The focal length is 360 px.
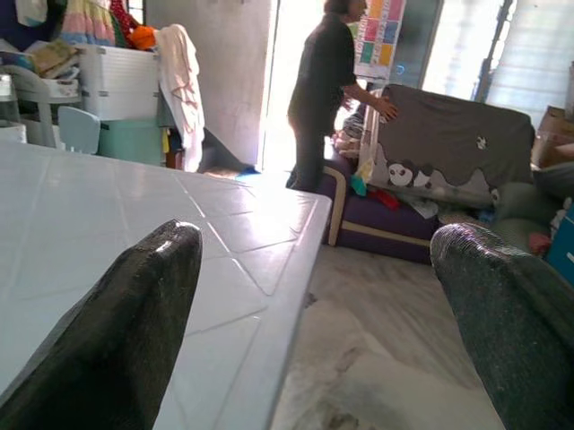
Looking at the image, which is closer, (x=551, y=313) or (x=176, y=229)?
(x=551, y=313)

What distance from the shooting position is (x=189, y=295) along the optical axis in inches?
3.69

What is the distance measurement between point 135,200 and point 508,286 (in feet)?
1.816

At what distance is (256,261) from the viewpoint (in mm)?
418

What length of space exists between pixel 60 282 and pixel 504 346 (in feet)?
1.199

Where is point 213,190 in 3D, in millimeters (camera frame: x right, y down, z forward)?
(-128, -31, 635)

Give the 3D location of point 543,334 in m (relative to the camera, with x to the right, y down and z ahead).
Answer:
(0.045, 0.022, 0.063)

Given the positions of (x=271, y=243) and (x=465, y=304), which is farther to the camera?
(x=271, y=243)

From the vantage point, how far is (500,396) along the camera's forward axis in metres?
0.075

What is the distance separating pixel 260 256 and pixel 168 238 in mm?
346

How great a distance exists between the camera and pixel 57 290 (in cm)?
32.4

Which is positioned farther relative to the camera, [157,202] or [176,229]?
[157,202]

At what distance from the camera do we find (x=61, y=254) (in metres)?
0.382

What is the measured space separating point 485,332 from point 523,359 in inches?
0.48

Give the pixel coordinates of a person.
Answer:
(327, 85)

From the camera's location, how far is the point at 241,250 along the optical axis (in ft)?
1.433

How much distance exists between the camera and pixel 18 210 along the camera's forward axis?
47.3cm

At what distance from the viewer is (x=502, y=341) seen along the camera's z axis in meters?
0.073
